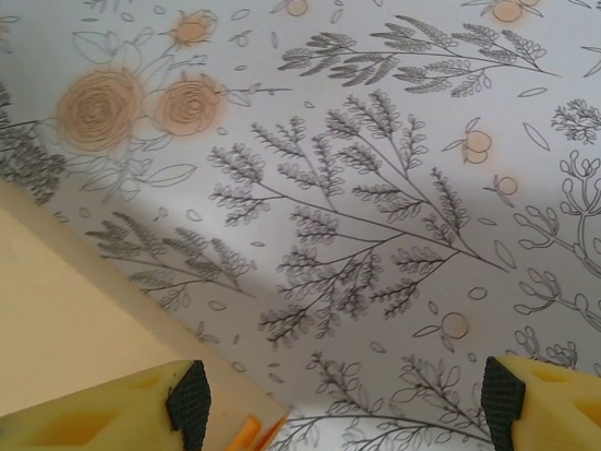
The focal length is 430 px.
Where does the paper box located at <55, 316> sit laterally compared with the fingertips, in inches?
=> 3.8 in to the left or so.
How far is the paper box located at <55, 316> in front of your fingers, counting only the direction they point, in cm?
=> About 4.4 cm.
